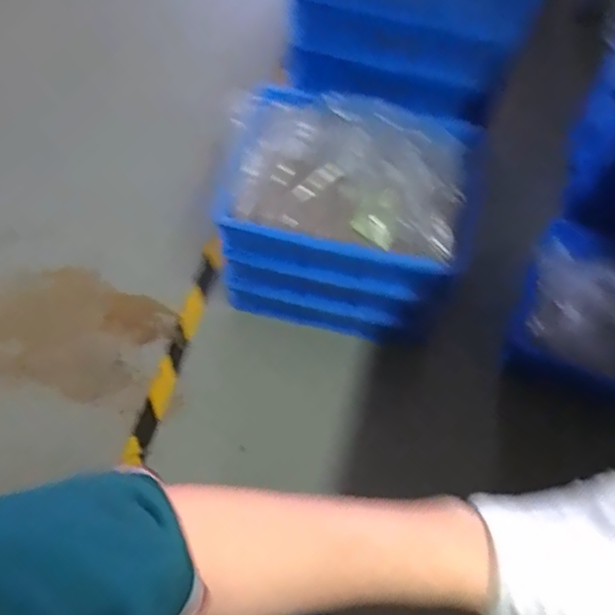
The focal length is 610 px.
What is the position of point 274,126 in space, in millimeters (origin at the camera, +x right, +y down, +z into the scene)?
(-52, -289, 981)

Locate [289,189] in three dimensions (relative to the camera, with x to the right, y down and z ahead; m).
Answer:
(-0.030, -0.191, 0.993)

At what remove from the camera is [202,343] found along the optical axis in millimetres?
1171

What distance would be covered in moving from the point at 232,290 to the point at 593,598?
2.987 ft

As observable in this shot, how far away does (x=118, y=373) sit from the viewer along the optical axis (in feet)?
3.818

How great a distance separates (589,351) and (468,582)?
0.880m

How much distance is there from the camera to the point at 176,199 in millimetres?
1397

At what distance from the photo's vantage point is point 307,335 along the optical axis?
1163 millimetres

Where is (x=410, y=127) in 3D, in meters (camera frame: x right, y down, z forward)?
(0.179, -0.315, 1.074)

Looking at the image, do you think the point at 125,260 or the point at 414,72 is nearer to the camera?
the point at 414,72

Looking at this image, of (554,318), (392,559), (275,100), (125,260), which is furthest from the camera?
(125,260)

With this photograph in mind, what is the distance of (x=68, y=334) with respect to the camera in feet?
3.920

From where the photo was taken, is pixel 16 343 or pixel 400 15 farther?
pixel 16 343

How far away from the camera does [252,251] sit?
101.4 centimetres

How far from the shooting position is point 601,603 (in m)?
0.310

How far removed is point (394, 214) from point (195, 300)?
1.508 ft

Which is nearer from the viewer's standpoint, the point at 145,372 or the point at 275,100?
the point at 275,100

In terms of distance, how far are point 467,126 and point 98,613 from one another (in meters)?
1.065

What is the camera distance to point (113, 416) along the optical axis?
1126mm

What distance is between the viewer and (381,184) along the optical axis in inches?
39.16

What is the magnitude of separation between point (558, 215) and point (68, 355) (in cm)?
97.9

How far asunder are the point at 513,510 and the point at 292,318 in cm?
84.8

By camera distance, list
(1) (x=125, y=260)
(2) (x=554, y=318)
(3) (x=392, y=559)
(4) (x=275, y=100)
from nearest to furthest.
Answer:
1. (3) (x=392, y=559)
2. (4) (x=275, y=100)
3. (2) (x=554, y=318)
4. (1) (x=125, y=260)
